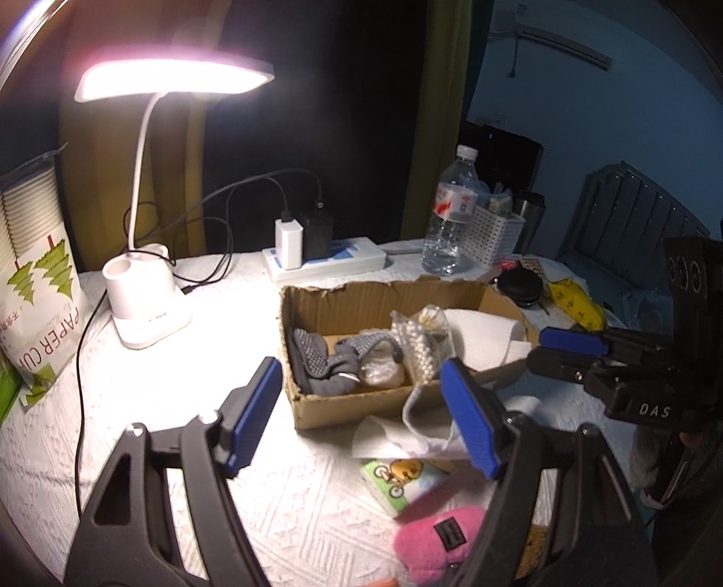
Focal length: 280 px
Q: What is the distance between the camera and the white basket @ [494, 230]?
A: Approximately 48.2cm
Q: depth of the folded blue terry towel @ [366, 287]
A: Not in the image
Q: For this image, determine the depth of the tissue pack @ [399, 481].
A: Approximately 16.3cm
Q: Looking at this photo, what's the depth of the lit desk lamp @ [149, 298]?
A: Approximately 25.7cm
